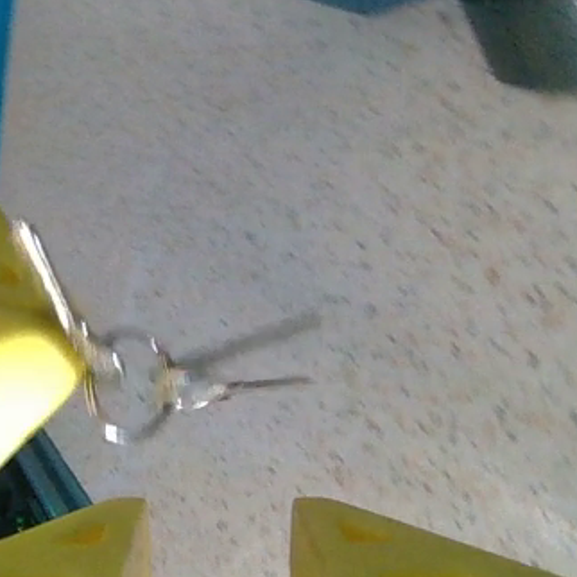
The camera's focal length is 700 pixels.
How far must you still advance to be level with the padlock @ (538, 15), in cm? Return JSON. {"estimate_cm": 9.5}
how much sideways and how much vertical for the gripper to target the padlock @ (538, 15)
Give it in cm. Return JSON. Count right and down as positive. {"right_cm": 7.1, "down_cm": -5.5}
